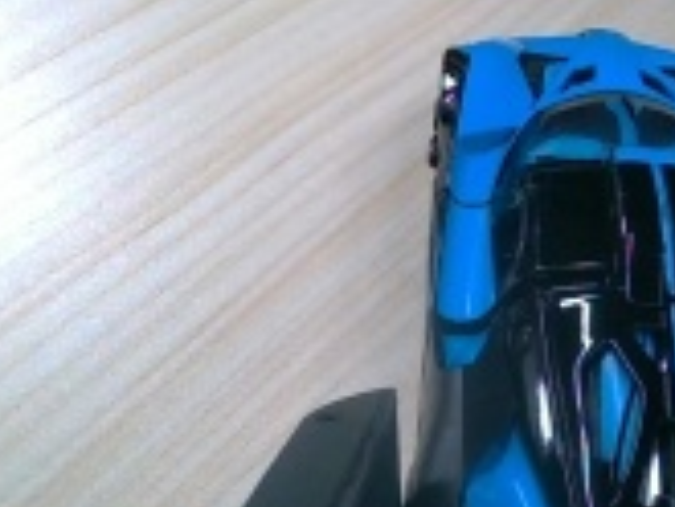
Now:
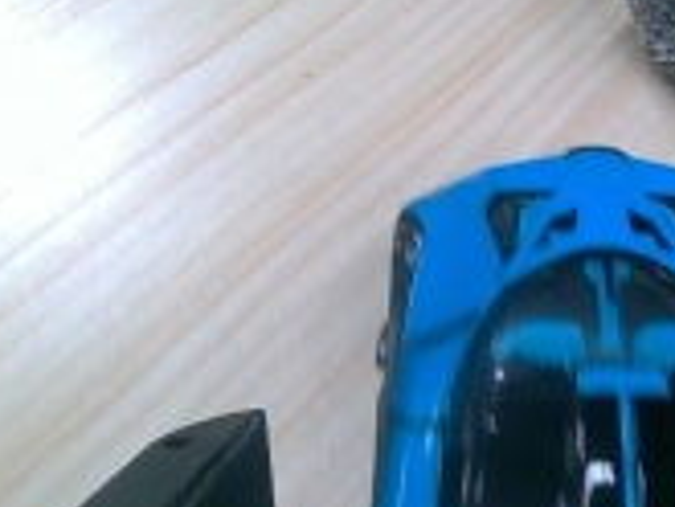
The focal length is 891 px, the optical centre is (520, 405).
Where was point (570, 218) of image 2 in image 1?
[590, 72]
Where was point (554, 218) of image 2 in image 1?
[575, 72]
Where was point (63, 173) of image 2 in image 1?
[111, 41]
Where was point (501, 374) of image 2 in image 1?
[540, 162]
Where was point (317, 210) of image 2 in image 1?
[348, 81]
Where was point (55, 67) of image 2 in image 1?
out of view
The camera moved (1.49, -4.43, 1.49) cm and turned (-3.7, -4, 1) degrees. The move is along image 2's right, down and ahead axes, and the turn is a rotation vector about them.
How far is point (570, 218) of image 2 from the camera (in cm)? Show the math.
In image 1: (590, 72)
Lens distortion: small
With the camera's turn undone = (590, 72) rotated by (3.7, 4, -1) degrees = (649, 0)
Shift in y = 0 − 218 = -218 px
Pixels from centre = 0 − 405 = -405 px
Depth = (focal length × move down − pixels from centre × move ahead) / shift = (891 × (-4.43) − (-405) × 1.49) / (-218) = (-3947.13 − (-603.45)) / (-218) = -3343.68 / (-218) = 15.3 cm
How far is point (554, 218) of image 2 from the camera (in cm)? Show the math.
In image 1: (575, 72)
Lens distortion: small
With the camera's turn undone = (575, 72) rotated by (3.7, 4, -1) degrees = (634, 1)
Shift in y = 1 − 218 = -217 px
Pixels from centre = 1 − 405 = -404 px
Depth = (focal length × move down − pixels from centre × move ahead) / shift = (891 × (-4.43) − (-404) × 1.49) / (-217) = (-3947.13 − (-601.96)) / (-217) = -3345.17 / (-217) = 15.4 cm
